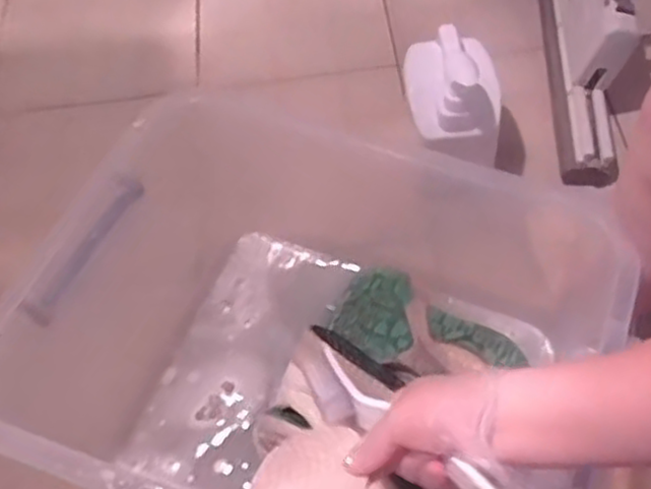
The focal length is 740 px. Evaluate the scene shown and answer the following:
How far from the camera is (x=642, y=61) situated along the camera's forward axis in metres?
1.027

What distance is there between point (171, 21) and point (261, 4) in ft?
0.484

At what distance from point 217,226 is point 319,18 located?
459 mm

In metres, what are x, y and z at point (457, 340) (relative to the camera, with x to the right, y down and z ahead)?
(0.140, 0.097, 0.762)

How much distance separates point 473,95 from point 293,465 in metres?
0.514

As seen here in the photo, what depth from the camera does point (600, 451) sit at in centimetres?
41.4

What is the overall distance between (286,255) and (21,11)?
2.080 feet

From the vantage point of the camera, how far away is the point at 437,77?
84.4 cm

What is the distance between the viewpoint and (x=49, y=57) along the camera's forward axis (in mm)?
1132

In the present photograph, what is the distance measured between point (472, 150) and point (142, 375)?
438 millimetres

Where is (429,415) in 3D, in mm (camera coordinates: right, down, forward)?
(68, 106, 472)

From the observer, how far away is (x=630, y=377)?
404mm

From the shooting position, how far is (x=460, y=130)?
86.6cm

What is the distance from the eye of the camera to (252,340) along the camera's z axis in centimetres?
84.5

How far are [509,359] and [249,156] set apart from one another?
0.379m

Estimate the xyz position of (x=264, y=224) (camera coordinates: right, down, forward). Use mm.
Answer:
(-69, -28, 930)

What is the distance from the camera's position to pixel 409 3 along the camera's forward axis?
1166 mm

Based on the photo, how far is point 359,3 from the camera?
118.9 centimetres

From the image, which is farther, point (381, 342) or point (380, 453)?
point (381, 342)
